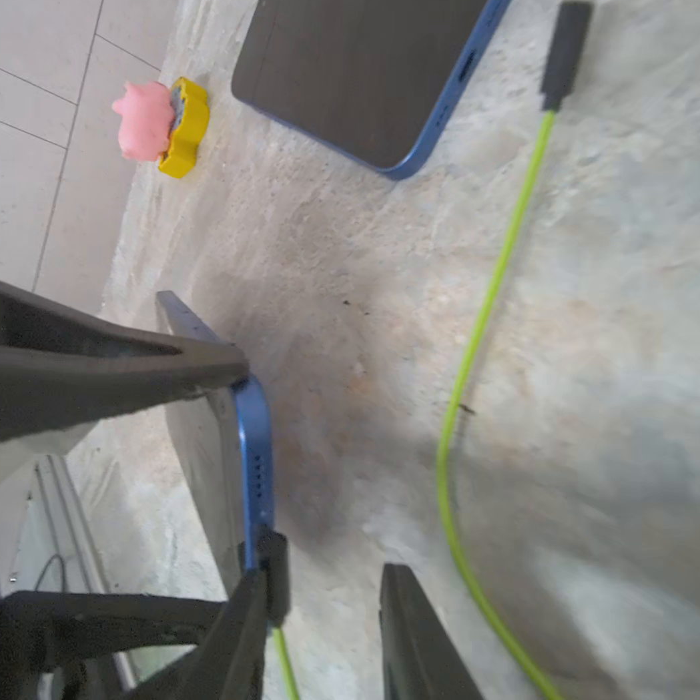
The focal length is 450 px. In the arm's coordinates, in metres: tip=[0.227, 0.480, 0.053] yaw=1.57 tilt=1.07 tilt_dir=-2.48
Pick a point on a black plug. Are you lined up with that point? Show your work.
Black plug: at (576, 11)
Going straight down, the gripper lands at: (346, 589)
Gap right in the image: about 0.056 m
Gap up in the image: about 0.112 m
Image right, in the arm's axes = (cos(yaw), sin(yaw)) = (cos(1.57), sin(1.57)) = (0.001, 1.000)
Image up, in the arm's axes = (-sin(yaw), cos(yaw)) = (-1.000, 0.001)
Move = gap right * image right + gap up * image up = 0.056 * (0.001, 1.000) + 0.112 * (-1.000, 0.001) = (-0.112, 0.056) m
New position = tip + move = (0.227, 0.480) + (-0.112, 0.056) = (0.115, 0.536) m
Distance to move = sqrt((-0.112)^2 + 0.056^2) = 0.125 m
Lined up (within 0.02 m)? 0.125 >= 0.02, so no
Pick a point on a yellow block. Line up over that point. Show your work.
Yellow block: at (176, 164)
Going straight down, the gripper lands at: (346, 589)
Gap right in the image: about -0.172 m
Gap up in the image: about 0.200 m
Image right, in the arm's axes = (cos(yaw), sin(yaw)) = (cos(1.57), sin(1.57)) = (0.001, 1.000)
Image up, in the arm's axes = (-sin(yaw), cos(yaw)) = (-1.000, 0.001)
Move = gap right * image right + gap up * image up = -0.172 * (0.001, 1.000) + 0.200 * (-1.000, 0.001) = (-0.200, -0.172) m
New position = tip + move = (0.227, 0.480) + (-0.200, -0.172) = (0.027, 0.308) m
Distance to move = sqrt((-0.200)^2 + (-0.172)^2) = 0.264 m
Lined up before moving (within 0.02 m)? 0.264 >= 0.02, so no
